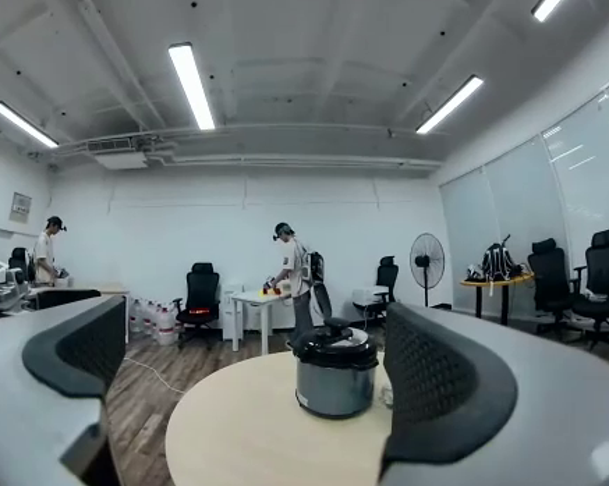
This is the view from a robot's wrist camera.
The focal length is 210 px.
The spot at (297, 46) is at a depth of 2.108 m.
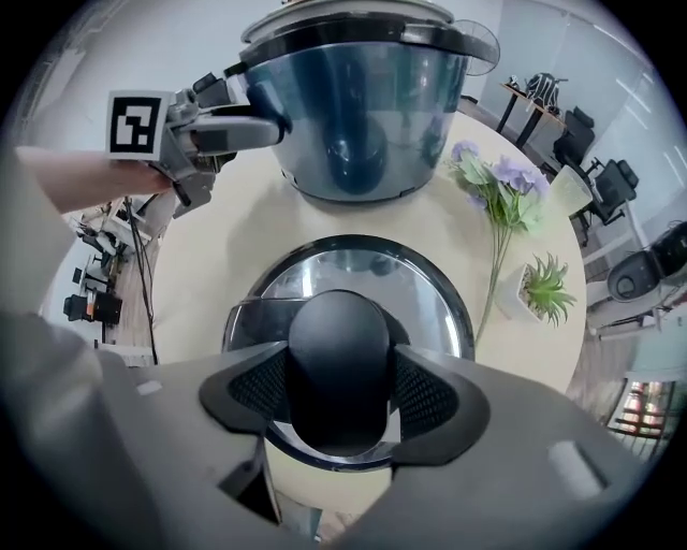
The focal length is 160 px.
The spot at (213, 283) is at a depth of 0.226 m.
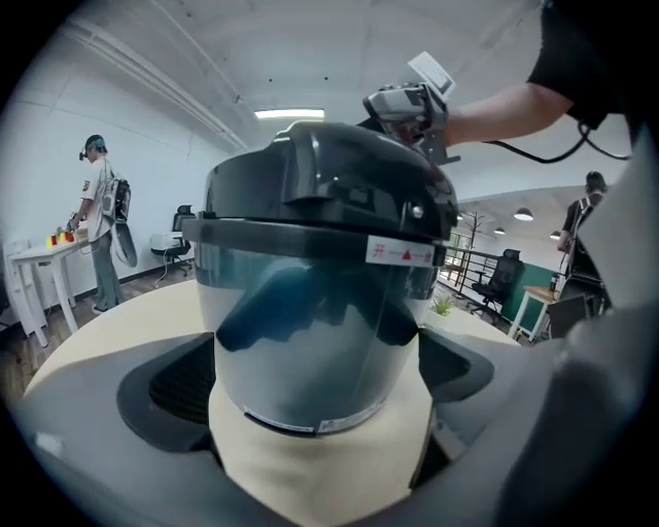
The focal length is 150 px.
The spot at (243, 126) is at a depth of 3.079 m.
